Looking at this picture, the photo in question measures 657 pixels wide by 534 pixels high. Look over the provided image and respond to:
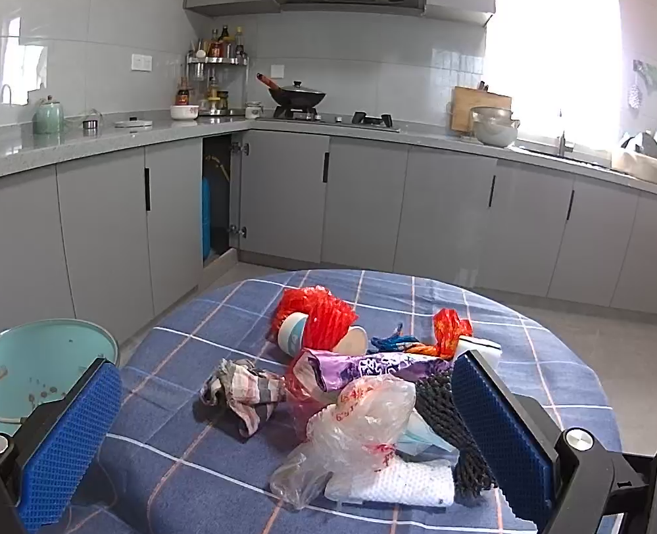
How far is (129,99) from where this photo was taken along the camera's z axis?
180.2 centimetres

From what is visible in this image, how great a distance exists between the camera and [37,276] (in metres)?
0.859

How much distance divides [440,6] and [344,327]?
6.813 ft

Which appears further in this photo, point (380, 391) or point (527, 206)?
point (527, 206)

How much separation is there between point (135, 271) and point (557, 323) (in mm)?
1975

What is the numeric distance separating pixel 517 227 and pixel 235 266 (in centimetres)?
150.6

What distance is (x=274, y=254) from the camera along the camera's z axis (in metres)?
2.214

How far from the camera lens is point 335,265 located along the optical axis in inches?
85.33

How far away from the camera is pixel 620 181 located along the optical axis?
5.478 feet

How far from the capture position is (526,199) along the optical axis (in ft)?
5.994

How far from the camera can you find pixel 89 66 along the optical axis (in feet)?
4.785

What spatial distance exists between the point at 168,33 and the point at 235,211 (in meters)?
1.153

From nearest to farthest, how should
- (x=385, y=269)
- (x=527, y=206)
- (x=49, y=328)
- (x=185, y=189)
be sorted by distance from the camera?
(x=49, y=328)
(x=185, y=189)
(x=527, y=206)
(x=385, y=269)

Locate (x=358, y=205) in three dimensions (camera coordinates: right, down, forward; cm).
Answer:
(15.4, -30.6, 202.2)

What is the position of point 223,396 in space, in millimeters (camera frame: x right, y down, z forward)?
(-96, 122, 359)

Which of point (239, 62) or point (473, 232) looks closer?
point (473, 232)

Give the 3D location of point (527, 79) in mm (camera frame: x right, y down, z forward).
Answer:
(1264, -1115, 2097)

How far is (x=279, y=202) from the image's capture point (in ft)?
6.886

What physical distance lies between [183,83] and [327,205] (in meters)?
1.216

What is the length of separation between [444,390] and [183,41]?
2.538 m

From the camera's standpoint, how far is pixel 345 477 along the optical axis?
293mm

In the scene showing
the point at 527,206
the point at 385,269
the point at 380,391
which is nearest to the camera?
the point at 380,391

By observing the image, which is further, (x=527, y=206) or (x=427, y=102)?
(x=427, y=102)
